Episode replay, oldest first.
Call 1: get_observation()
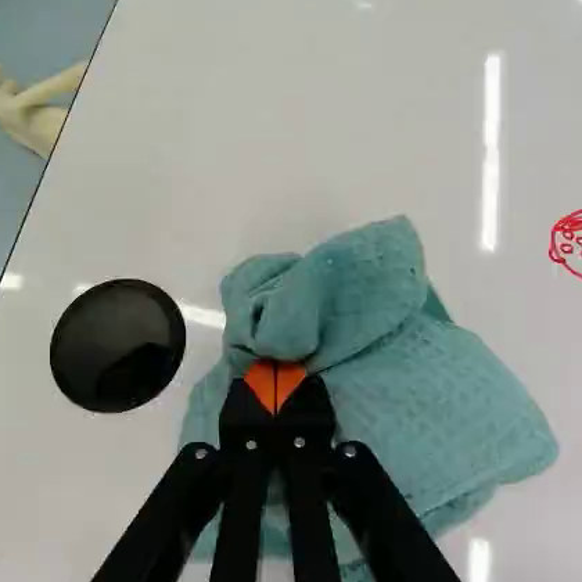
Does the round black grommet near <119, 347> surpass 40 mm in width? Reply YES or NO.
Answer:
YES
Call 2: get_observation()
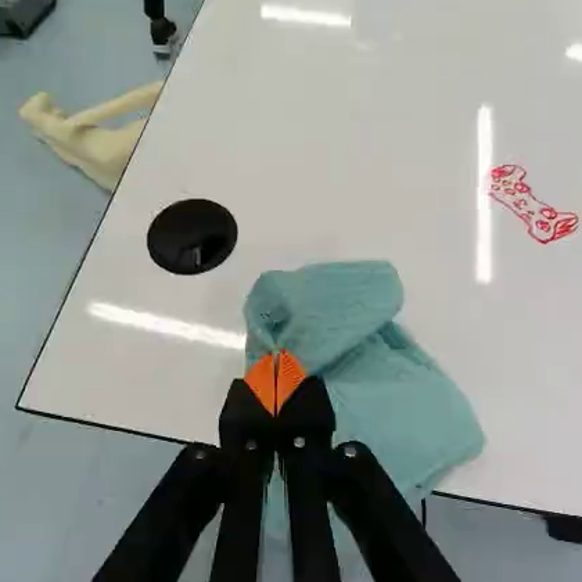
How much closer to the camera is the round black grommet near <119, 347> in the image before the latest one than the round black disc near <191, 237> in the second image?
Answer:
108 mm
